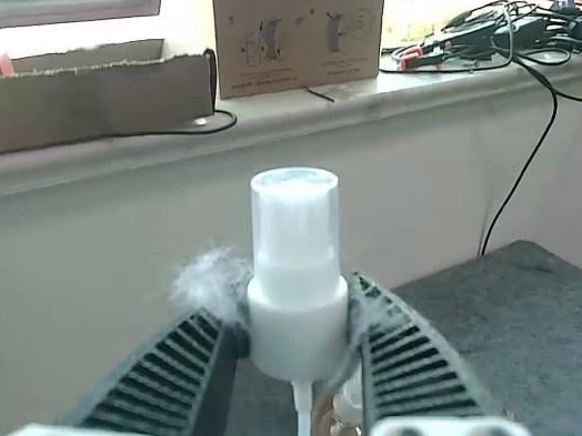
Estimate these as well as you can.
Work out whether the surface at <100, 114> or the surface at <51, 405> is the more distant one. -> surface at <51, 405>
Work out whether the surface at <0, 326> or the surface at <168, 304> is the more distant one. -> surface at <168, 304>
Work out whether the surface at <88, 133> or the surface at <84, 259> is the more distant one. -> surface at <84, 259>
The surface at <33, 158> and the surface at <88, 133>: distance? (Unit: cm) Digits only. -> 3.9
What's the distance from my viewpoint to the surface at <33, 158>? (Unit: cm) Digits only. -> 33.5
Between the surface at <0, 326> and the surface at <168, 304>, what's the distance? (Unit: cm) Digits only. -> 14.1
